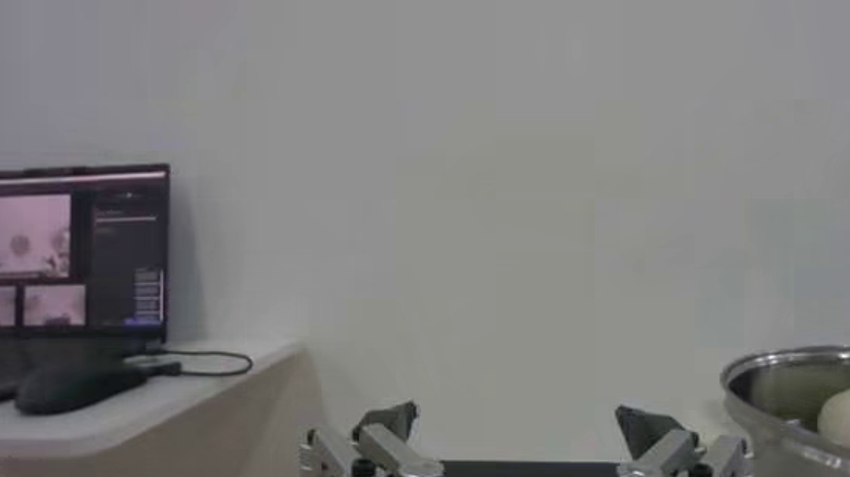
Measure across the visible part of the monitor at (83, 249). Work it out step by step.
Actual span ≈ 23.9 cm
Opposite edges: (83, 168), (83, 336)
Span in the image = 336 - 168 = 168 px
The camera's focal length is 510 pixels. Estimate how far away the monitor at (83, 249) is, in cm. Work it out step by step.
Depth = focal length · actual span / span in the image = 510 · 23.9 / 168 = 72.6 cm
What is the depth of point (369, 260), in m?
0.727
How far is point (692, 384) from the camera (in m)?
0.693
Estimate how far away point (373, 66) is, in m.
0.707
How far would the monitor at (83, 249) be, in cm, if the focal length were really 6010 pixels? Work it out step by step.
Depth = focal length · actual span / span in the image = 6010 · 23.9 / 168 = 855.0 cm
